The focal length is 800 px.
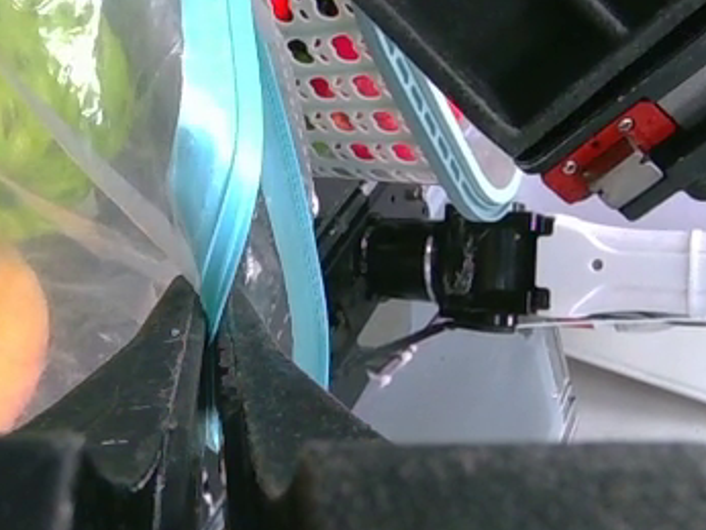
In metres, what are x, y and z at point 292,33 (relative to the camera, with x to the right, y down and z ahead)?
(-0.025, -0.097, 0.329)

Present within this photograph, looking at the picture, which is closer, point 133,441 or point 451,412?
point 133,441

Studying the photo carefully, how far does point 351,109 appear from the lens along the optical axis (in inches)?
14.05

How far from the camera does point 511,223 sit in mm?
540

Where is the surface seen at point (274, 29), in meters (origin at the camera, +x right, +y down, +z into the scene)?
(-0.032, -0.098, 0.326)

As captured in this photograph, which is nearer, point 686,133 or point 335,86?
point 686,133

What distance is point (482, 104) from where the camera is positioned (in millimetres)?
130

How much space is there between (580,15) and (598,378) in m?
2.676

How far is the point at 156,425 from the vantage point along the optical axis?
0.266ft

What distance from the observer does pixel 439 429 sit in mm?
779

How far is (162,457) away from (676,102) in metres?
0.095

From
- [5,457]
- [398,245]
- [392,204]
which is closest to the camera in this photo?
[5,457]

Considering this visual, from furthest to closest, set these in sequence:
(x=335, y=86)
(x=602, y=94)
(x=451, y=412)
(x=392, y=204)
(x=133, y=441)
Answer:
(x=451, y=412) > (x=392, y=204) > (x=335, y=86) > (x=602, y=94) > (x=133, y=441)

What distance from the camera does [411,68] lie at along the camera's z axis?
1.023 feet

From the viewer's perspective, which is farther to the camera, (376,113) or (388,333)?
(388,333)

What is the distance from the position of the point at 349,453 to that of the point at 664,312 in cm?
50.4

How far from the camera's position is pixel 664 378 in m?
2.636

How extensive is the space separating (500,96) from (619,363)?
104.92 inches

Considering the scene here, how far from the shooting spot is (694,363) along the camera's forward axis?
264.2 centimetres

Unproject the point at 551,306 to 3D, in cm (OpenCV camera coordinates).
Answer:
(12.2, 2.5, 53.0)

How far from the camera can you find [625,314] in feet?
1.690

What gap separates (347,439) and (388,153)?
1.008 ft

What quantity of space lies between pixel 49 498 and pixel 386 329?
2.088 ft
